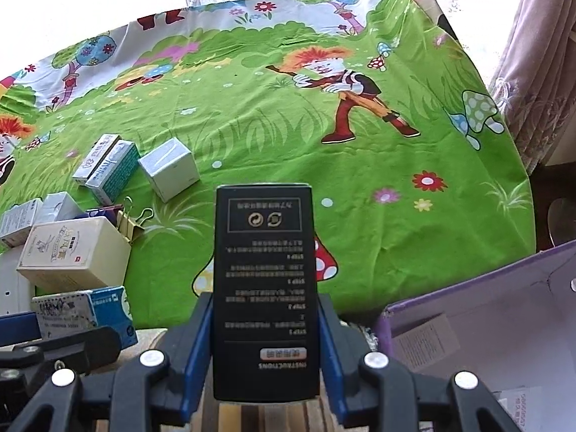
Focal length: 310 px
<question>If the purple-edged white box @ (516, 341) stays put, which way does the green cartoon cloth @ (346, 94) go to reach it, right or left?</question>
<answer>right</answer>
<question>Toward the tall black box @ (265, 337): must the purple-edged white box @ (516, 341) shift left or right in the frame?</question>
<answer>left</answer>
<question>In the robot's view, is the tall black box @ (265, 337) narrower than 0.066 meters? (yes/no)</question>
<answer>Yes</answer>
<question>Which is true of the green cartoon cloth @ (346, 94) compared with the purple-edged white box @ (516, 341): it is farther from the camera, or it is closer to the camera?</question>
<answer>farther</answer>
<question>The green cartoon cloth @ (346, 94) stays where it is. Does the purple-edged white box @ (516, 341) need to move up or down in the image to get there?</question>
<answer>up</answer>
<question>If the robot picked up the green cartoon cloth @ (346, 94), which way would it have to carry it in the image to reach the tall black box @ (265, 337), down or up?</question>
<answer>down</answer>
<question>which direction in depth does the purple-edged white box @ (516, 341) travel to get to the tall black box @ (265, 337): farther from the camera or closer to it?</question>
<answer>closer</answer>
